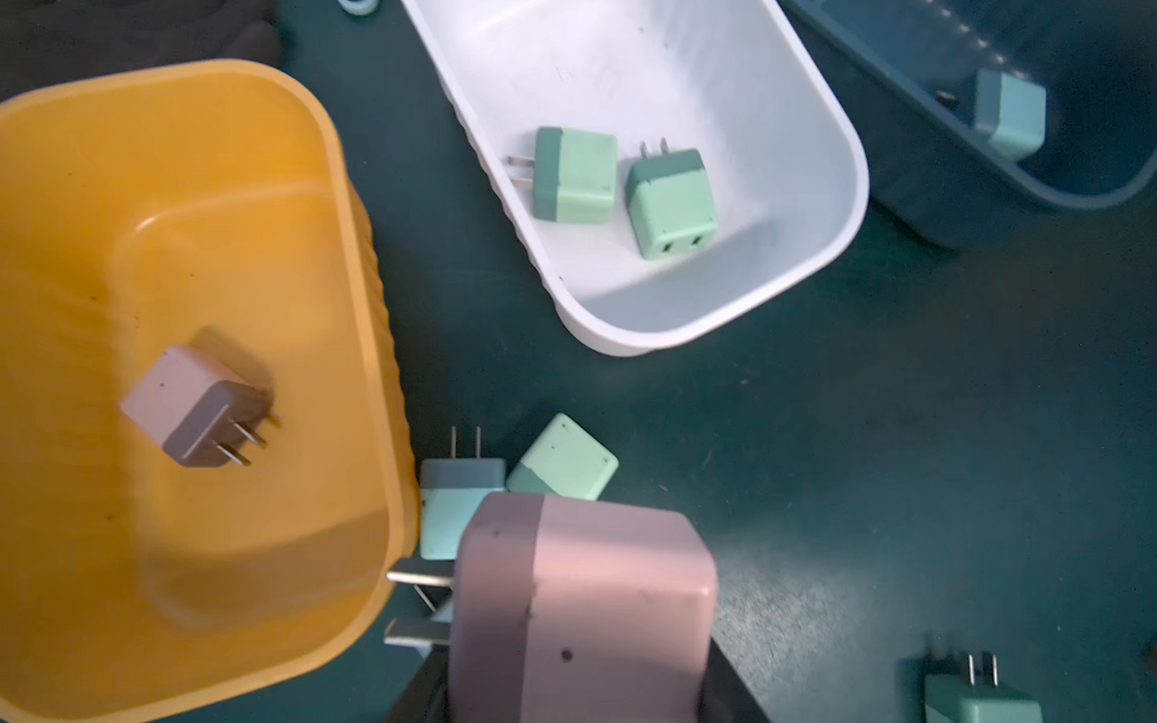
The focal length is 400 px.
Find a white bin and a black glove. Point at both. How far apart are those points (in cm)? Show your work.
White bin: at (701, 73), depth ≈ 23.8 cm
Black glove: at (102, 28), depth ≈ 21.4 cm
Gap in the image plane ≈ 32.3 cm
Depth gap = 23.8 - 21.4 = 2.4 cm
Total distance = √(gap in the image plane² + depth gap²) = √(32.3² + 2.4²) = 32.4 cm
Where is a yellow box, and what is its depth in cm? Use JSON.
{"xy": [187, 585], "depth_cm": 20.3}
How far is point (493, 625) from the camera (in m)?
0.065
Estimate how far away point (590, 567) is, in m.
0.065
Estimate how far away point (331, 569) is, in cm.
20.7
